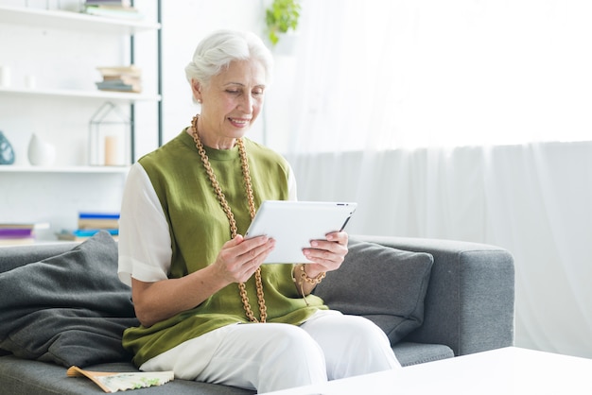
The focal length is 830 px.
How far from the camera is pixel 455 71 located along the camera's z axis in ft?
12.3

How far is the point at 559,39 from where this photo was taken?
3.32 m

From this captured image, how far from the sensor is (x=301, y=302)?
2.13m

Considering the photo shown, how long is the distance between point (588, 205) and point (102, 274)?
6.34 feet

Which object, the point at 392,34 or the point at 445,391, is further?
the point at 392,34

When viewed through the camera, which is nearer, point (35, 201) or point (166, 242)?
point (166, 242)

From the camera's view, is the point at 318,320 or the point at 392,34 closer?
the point at 318,320

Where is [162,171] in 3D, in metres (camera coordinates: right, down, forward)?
(-0.33, -0.06, 2.03)

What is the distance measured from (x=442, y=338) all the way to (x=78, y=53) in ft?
8.92

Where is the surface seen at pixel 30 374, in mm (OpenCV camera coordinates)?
(-619, 414, 1938)

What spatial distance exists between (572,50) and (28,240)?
253 centimetres

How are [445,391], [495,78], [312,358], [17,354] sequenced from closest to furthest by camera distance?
[445,391] < [312,358] < [17,354] < [495,78]

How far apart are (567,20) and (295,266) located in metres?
1.77

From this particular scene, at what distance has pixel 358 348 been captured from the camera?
6.23ft

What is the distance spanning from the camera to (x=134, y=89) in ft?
13.8

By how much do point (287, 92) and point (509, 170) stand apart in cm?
183

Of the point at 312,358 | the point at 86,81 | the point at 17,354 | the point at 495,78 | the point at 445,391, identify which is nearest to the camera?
the point at 445,391

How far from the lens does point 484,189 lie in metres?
3.60

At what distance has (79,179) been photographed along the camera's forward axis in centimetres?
432

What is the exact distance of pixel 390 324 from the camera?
230 cm

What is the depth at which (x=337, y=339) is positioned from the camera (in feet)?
6.34

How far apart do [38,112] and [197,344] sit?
8.61ft

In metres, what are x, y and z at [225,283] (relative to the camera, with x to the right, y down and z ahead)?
(-0.16, 0.19, 1.86)
